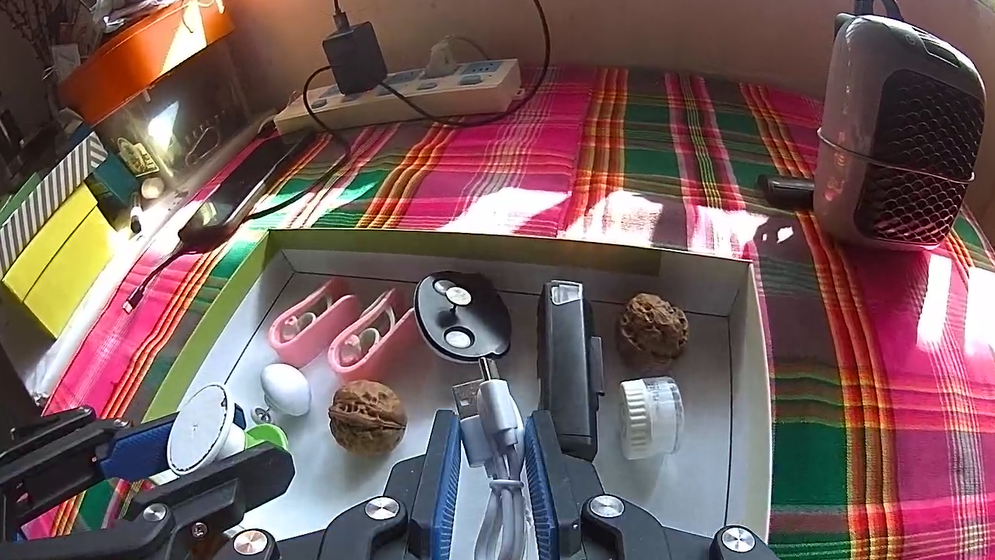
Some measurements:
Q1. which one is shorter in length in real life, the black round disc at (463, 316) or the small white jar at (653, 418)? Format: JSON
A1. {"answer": "small white jar"}

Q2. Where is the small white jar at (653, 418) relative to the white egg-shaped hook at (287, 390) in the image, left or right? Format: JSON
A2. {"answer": "right"}

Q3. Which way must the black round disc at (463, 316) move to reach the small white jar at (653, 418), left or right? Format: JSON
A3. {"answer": "right"}

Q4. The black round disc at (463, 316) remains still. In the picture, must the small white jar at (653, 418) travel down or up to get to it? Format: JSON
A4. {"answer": "up"}

